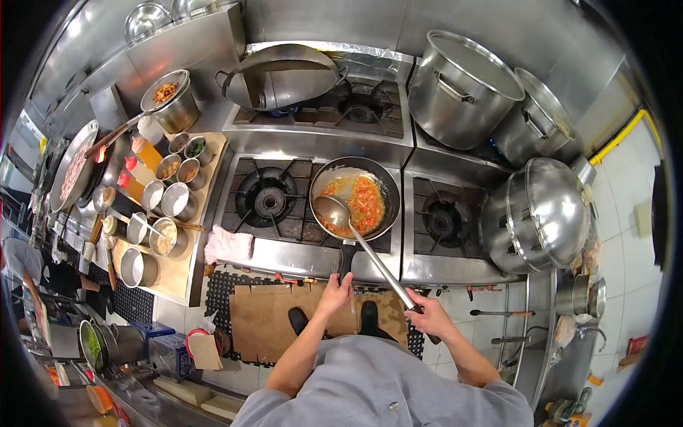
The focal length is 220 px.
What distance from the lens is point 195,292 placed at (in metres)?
0.595

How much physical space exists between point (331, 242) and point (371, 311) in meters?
0.821

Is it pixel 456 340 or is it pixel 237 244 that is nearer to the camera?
pixel 456 340

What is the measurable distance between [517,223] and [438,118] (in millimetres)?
437

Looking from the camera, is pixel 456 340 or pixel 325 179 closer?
pixel 456 340

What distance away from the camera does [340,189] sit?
0.757 meters

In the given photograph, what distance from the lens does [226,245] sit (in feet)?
2.207

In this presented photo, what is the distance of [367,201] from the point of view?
0.736 m

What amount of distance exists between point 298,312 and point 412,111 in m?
1.231

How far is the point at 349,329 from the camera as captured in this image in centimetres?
122.3

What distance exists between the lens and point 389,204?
0.724 meters

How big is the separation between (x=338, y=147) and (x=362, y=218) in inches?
11.82

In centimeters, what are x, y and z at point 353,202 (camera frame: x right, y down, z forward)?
(6.8, -4.2, 74.0)

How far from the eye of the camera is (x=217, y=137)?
75.1cm

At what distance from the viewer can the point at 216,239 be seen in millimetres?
677

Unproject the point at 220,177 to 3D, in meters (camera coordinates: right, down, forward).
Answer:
(-0.453, -0.151, 0.797)

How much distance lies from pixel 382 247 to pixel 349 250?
0.160 meters

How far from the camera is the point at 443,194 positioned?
0.814 meters

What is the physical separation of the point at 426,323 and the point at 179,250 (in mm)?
754

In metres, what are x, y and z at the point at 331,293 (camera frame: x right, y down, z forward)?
(-0.005, 0.184, 0.497)
